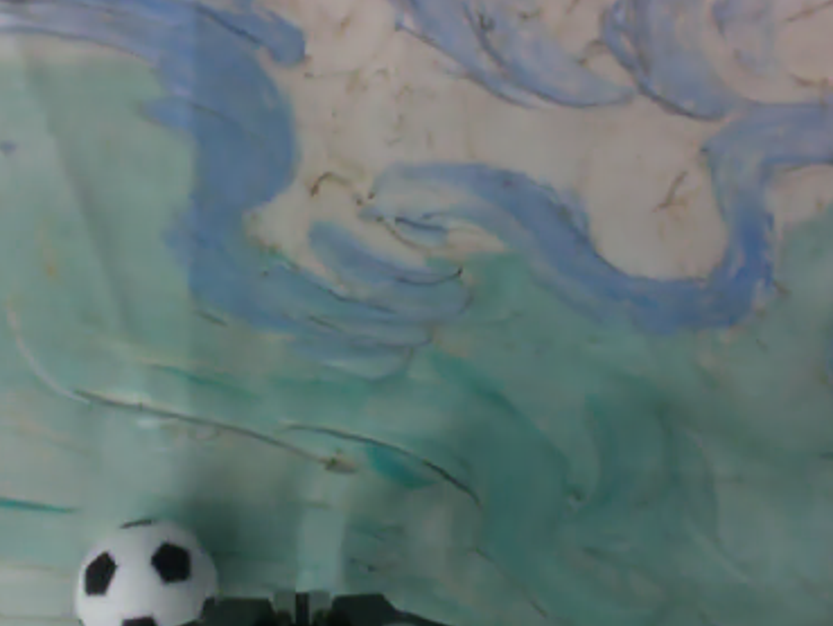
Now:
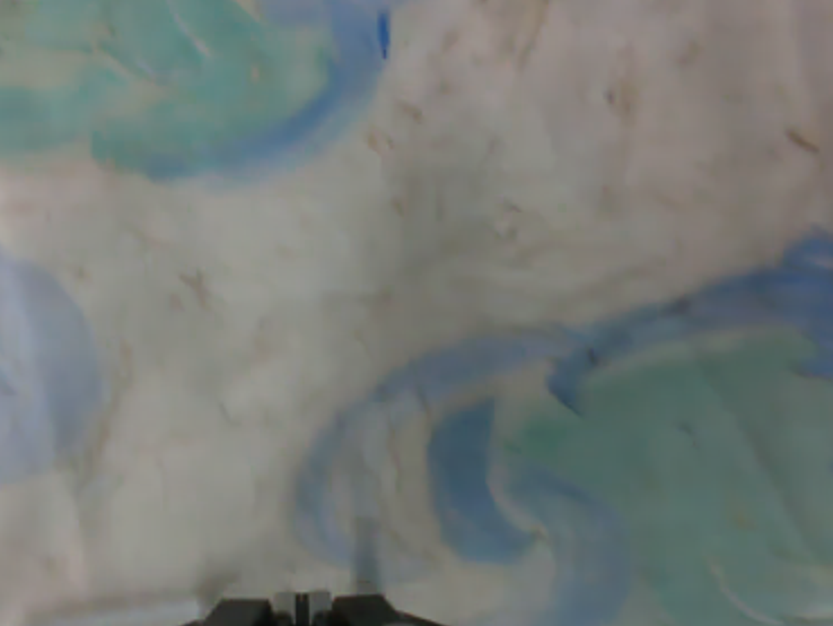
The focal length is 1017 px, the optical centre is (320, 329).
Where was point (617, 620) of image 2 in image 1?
out of view
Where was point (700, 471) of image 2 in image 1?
[14, 201]
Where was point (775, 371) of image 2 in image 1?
[115, 107]
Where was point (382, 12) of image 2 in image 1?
out of view
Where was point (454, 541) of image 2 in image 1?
out of view
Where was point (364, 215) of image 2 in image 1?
out of view
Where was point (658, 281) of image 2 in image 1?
out of view
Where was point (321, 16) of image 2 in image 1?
out of view
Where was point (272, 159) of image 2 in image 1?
out of view
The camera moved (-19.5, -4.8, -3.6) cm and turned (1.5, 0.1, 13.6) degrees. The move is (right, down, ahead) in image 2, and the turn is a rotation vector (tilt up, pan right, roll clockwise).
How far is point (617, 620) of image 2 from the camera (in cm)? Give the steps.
Same point in image 1: out of view, so can't triangulate
Depth ≈ 30.4 cm
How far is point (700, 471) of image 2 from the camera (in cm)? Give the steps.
Same point in image 1: (14, 201)
Lens distortion: small
Corrected for the turn = (14, 201) rotated by (-1.5, -0.1, -13.6) degrees = (-6, 303)
Disparity in x = -6 − 700 = -706 px
Pixels from centre = -6 − 320 = -326 px
Depth = (focal length × move right − pixels from centre × move ahead) / disparity = (1017 × (-19.5) − (-326) × (-3.6)) / (-706) = (-19831.5 − 1173.6) / (-706) = -21005.1 / (-706) = 29.8 cm
